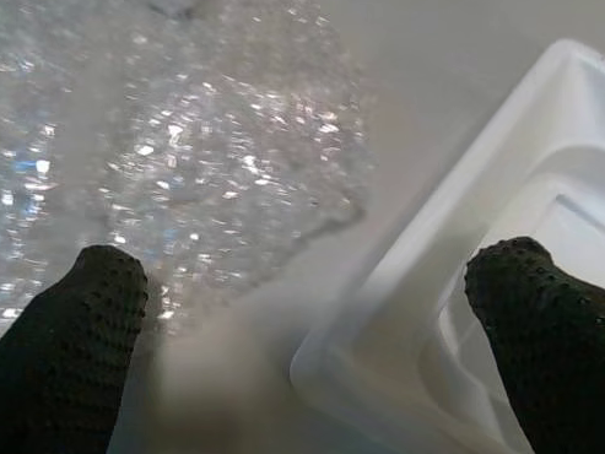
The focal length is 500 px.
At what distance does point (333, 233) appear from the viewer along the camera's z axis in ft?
0.385

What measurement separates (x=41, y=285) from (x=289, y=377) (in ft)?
0.173

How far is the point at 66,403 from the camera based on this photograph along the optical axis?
64 mm

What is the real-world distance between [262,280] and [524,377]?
5.5cm

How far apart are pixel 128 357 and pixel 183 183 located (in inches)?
1.60

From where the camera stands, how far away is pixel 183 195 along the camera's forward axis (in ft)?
0.351

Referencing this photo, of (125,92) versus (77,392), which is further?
(125,92)

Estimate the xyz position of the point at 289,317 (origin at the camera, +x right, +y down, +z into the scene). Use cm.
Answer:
(-0.3, 2.0, 11.1)

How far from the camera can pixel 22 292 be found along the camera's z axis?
0.091m

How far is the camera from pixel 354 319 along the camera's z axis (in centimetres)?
9.9

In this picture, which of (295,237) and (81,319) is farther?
(295,237)

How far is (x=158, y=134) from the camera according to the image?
10.8 cm

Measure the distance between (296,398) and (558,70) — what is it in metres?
0.111

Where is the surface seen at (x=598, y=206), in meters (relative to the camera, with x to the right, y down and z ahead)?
(0.088, -0.006, 0.152)

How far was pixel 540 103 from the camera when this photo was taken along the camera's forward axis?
0.134 meters

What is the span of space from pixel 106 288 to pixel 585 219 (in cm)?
13.8

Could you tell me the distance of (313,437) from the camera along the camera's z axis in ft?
0.341

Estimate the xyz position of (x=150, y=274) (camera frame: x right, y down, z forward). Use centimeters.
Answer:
(-3.2, 1.0, 10.5)

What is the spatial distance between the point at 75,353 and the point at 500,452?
0.072 m

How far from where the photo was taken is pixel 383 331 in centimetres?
9.8

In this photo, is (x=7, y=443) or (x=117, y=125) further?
(x=117, y=125)
